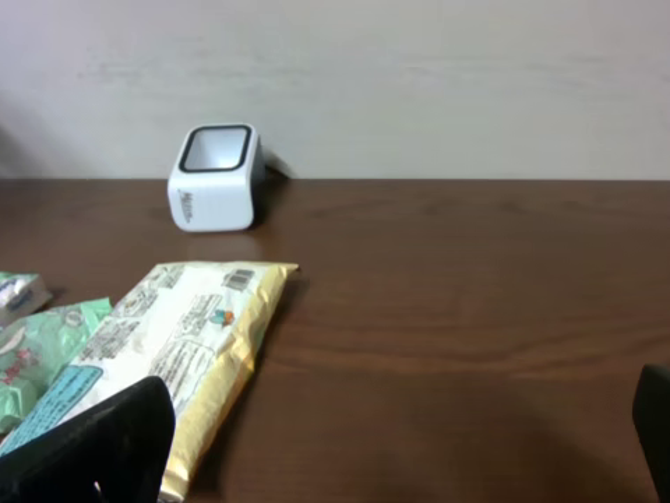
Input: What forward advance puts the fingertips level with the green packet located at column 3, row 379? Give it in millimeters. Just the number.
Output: 142
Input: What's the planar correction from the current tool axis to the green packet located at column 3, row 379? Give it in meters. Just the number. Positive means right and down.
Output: -0.240, 0.114
